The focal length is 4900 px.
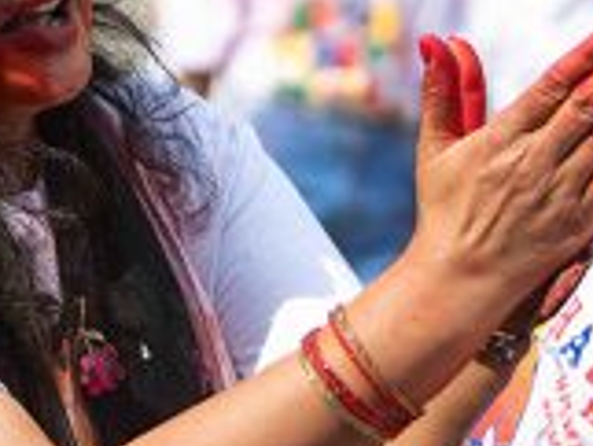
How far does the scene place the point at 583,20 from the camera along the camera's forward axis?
28.2 feet

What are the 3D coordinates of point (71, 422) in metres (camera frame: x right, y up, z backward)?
(-0.17, -0.15, -3.76)

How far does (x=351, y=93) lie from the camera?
8611 millimetres

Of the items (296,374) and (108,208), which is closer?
(296,374)

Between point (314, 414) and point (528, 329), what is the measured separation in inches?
24.1

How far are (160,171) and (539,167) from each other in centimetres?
88

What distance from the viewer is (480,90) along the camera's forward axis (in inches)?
138

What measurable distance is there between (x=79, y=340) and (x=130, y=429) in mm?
80

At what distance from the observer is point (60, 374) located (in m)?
3.77

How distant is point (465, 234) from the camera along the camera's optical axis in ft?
10.7

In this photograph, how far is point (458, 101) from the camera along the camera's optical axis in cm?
346

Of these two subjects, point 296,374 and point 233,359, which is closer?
point 296,374

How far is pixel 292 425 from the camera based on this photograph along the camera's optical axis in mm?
3260

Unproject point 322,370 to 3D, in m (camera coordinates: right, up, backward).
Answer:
(0.02, -0.10, -3.27)

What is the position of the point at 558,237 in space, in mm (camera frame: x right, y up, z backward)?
(175, -10, -3285)

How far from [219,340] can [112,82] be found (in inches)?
9.9

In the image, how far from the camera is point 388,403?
10.7ft

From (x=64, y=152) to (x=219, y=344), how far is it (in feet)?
0.76

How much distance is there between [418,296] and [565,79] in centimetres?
18

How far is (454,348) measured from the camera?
3.30 m
